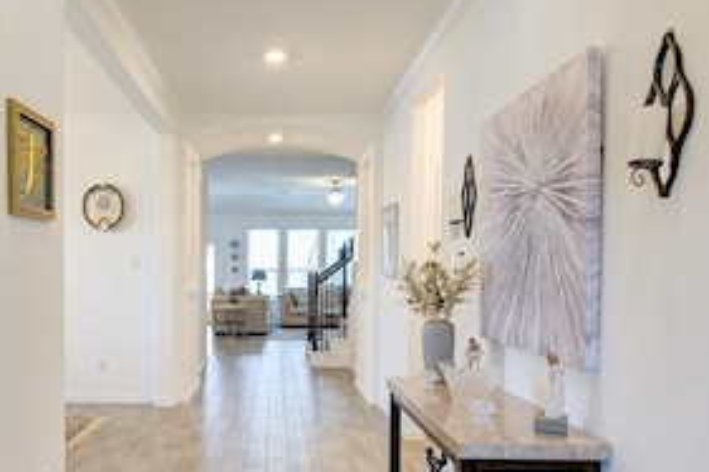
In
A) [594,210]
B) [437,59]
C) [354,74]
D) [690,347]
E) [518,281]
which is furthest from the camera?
[354,74]

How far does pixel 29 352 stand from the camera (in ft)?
8.11

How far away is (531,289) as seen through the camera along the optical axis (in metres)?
2.60

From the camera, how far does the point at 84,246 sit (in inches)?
242

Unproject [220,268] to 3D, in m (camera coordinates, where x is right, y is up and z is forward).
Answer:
(-3.28, -0.82, 16.65)

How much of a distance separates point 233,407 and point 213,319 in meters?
6.44

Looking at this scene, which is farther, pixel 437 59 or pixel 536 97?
pixel 437 59

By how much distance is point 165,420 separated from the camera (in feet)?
17.8

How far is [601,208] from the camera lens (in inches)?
87.7

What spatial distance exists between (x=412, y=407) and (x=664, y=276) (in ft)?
3.72

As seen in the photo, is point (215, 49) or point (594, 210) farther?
point (215, 49)

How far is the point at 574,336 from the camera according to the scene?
2.28 metres

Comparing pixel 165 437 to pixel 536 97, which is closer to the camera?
pixel 536 97

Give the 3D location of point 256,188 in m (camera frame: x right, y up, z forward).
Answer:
(-1.93, 0.87, 13.28)

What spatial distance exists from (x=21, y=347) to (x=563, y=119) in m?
2.01

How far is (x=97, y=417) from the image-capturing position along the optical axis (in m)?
5.43

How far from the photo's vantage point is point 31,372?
2499 mm

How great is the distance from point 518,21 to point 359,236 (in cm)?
458

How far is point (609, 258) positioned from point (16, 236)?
1.94 m

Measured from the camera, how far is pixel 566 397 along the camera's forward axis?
242 centimetres

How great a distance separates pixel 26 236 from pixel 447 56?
2.59 metres

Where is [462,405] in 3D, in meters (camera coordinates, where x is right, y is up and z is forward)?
(0.37, -0.61, 2.55)

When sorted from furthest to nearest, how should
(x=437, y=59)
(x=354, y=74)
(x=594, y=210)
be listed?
(x=354, y=74), (x=437, y=59), (x=594, y=210)
